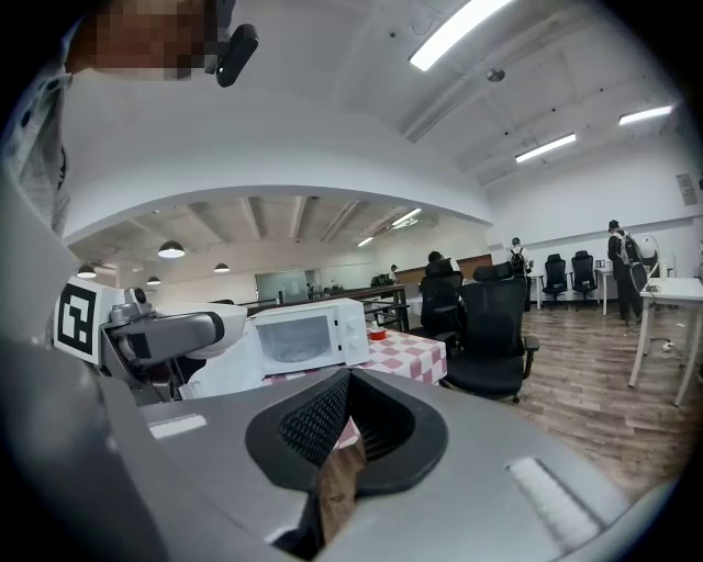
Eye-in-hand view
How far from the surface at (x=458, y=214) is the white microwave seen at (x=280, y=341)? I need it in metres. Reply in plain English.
About 3.48 m.
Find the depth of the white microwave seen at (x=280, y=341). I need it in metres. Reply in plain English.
It's about 0.77 m away.
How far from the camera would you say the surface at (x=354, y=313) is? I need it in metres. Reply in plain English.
I'd estimate 0.61 m.
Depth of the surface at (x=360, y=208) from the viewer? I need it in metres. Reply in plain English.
It's 4.74 m away.
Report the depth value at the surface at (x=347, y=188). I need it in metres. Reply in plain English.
Roughly 1.68 m from the viewpoint.
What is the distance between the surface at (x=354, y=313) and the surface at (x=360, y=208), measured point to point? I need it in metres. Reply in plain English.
Best guess: 4.80 m.
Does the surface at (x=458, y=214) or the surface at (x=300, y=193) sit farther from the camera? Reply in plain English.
Probably the surface at (x=458, y=214).
